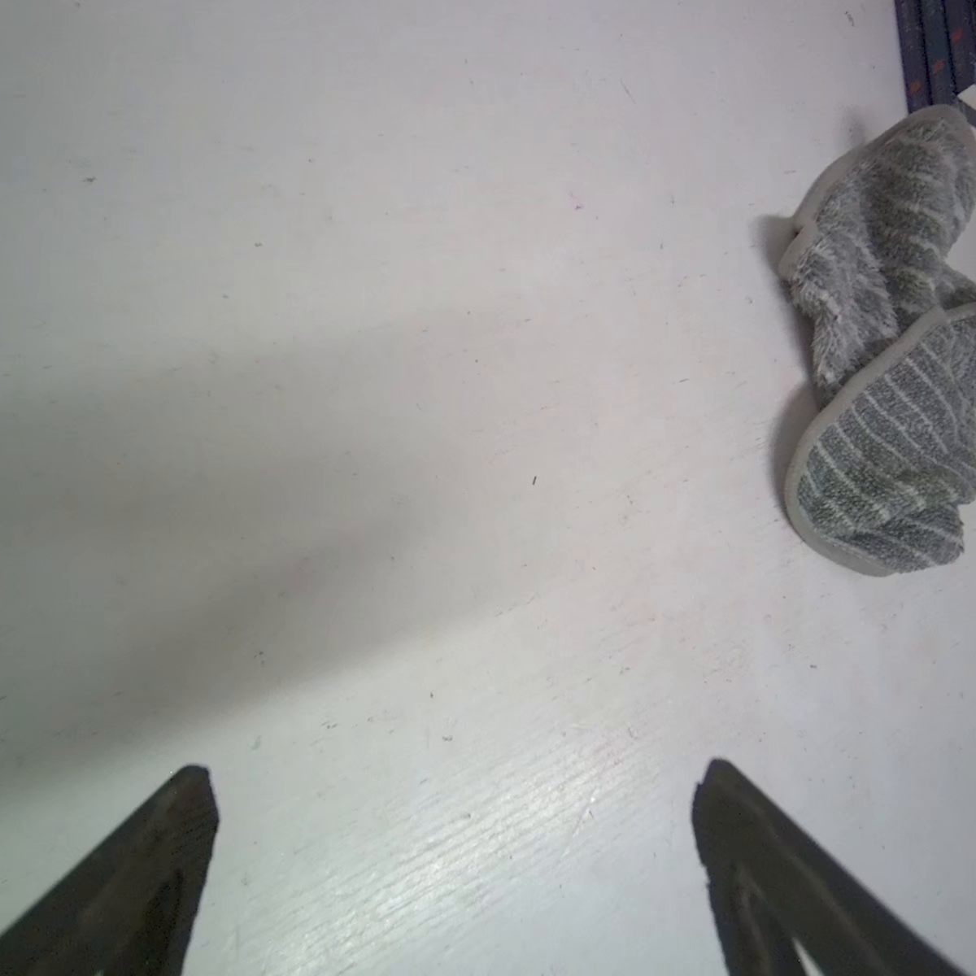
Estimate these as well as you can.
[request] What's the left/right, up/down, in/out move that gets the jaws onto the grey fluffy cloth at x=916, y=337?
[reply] To get to the grey fluffy cloth: 8.5 inches right, 1.1 inches up and 7.8 inches forward.
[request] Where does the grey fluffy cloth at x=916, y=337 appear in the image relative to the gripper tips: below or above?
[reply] The grey fluffy cloth at x=916, y=337 appears above the gripper tips in the image.
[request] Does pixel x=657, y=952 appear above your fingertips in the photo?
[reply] No.
